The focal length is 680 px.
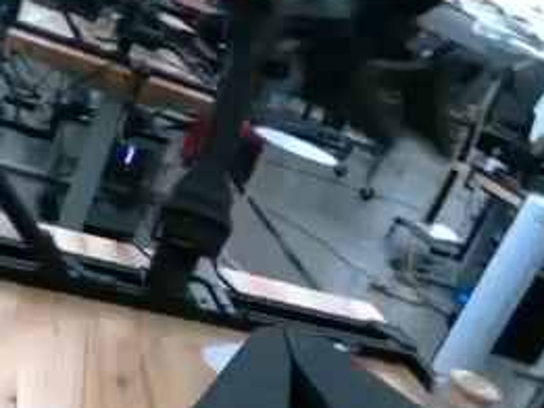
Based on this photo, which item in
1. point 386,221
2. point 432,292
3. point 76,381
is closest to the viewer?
point 76,381

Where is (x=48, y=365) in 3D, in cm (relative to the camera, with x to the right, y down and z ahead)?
(-21.5, 15.6, 62.8)

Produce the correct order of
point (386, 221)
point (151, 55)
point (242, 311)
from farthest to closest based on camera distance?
point (386, 221), point (151, 55), point (242, 311)

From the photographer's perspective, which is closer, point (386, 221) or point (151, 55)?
point (151, 55)

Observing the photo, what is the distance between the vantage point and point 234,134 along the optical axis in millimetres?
763

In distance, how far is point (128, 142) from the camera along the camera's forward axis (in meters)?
2.825

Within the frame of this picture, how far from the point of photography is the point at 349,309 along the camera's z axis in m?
1.037

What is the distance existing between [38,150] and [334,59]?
3.232m

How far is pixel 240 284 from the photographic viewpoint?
0.978 m

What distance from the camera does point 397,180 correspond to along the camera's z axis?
5.170 metres

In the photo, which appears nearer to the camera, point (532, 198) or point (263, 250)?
point (532, 198)

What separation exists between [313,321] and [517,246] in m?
1.813

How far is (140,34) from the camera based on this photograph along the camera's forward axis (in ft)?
7.808

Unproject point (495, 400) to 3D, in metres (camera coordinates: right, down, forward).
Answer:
(0.127, 0.113, 0.393)

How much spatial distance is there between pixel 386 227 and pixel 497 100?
110.8 cm

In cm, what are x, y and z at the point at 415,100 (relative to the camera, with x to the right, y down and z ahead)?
(9.4, -6.8, 46.5)

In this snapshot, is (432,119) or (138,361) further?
(138,361)

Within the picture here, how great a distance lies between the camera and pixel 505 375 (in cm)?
349.5

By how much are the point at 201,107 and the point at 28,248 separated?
60.06 inches

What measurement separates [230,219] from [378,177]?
4.564 meters

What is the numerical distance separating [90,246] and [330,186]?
14.373 ft

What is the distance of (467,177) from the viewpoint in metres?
3.933

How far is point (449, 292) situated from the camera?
4279mm
